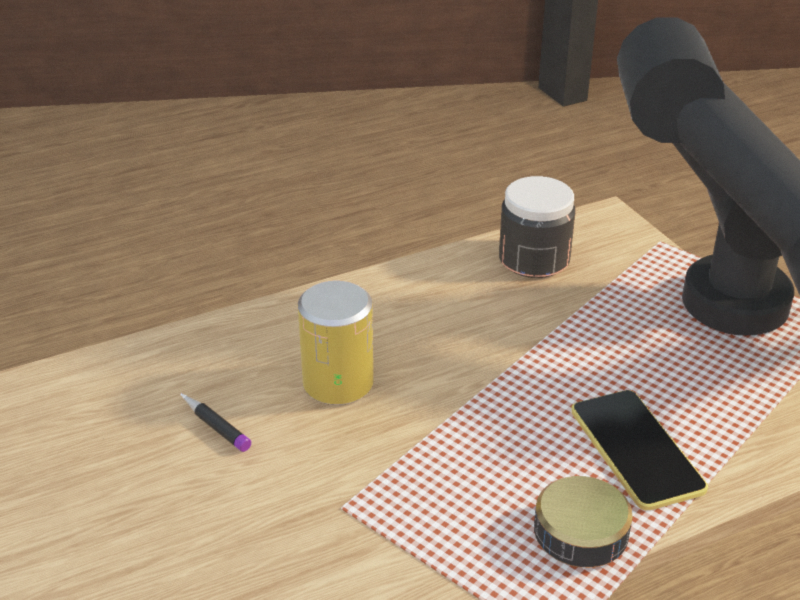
Which one is more in the foreground, the jar at (537, 227) or the can at (582, 521)? Answer in a sentence.
Answer: The can is the nearer one.
How far from the camera would you say the marker at (219, 424) is? Tell me briefly.
Answer: Somewhere near 1.1 metres.
Please report the distance between the lens and the point at (565, 175). Tell me briefly.
Answer: Maybe 3.3 metres.
Camera-to-point at (494, 211) range? Tell me briefly.
Answer: Estimated at 3.2 metres.
How far is it from the marker at (219, 424) over to the can at (582, 521)? Tell me briefly.
Answer: Somewhere around 0.4 metres.
